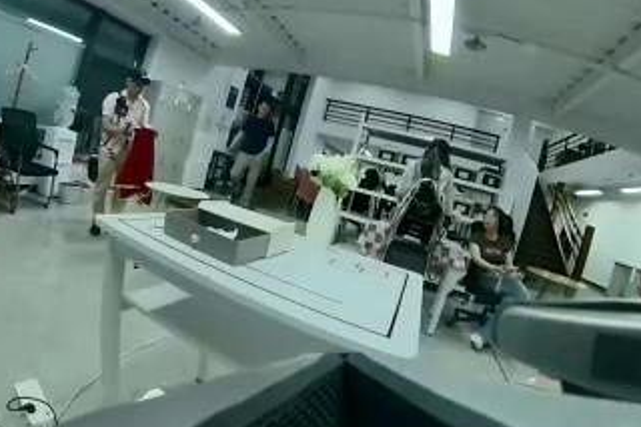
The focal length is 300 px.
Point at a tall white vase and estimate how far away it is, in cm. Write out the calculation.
Position in the image: (319, 229)
Edge pixels: (317, 243), (330, 190)
Size in the image = √((330 - 317)² + (243 - 190)²) = 55 px
Real size ≈ 16.2 cm
Distance = focal length · real size / size in the image = 300 · 16.2 / 55 = 88.4 cm
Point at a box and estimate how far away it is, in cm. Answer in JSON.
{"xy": [261, 237], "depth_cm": 67.6}
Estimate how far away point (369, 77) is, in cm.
397.7
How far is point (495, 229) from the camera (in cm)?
251.2
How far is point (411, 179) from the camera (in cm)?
220.0
